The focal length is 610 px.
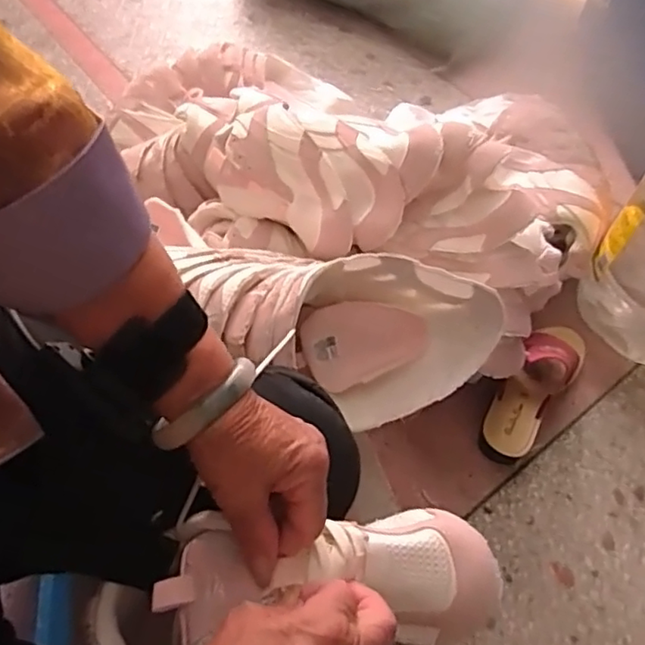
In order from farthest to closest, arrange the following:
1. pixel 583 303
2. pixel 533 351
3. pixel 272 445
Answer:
pixel 583 303
pixel 533 351
pixel 272 445

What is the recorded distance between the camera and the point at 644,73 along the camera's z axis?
3.458ft

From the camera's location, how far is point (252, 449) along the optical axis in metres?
0.32

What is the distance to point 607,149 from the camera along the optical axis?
43.89 inches

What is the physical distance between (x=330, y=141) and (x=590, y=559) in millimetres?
574

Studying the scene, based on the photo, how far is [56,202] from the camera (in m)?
0.26

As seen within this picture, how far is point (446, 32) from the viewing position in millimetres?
1255

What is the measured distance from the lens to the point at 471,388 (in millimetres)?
806

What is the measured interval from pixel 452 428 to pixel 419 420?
4.3cm

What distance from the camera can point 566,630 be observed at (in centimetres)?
66.7

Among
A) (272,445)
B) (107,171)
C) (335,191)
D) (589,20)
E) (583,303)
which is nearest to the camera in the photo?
(107,171)

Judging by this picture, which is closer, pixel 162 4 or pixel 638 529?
pixel 638 529

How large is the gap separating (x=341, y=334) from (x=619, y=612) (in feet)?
1.49

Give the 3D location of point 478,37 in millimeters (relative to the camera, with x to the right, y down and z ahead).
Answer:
(322, -587, 1248)

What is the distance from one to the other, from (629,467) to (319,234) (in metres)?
0.50

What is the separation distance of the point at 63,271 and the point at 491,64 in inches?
46.77

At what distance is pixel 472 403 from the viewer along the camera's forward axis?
2.622 ft

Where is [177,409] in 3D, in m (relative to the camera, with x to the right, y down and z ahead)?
(-0.074, 0.045, 0.309)

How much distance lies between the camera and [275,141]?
69.1cm

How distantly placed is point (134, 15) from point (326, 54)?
0.46 m

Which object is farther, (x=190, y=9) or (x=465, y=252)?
(x=190, y=9)

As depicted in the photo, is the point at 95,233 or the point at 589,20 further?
the point at 589,20

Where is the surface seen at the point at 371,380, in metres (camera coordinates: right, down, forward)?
(0.048, 0.057, 0.596)
